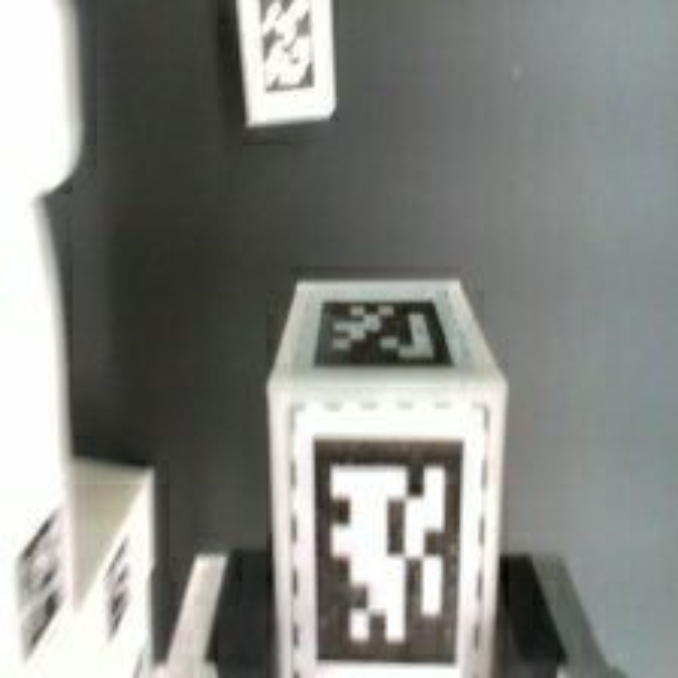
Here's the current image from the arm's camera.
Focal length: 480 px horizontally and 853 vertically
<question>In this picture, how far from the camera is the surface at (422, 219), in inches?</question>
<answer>8.5 in</answer>
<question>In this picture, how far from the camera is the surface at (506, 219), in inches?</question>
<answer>8.5 in</answer>
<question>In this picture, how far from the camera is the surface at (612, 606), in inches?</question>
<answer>9.7 in</answer>
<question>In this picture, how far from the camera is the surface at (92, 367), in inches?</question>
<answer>8.9 in</answer>
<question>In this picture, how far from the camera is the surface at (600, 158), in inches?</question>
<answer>8.3 in</answer>
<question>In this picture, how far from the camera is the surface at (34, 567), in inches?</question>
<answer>5.7 in</answer>
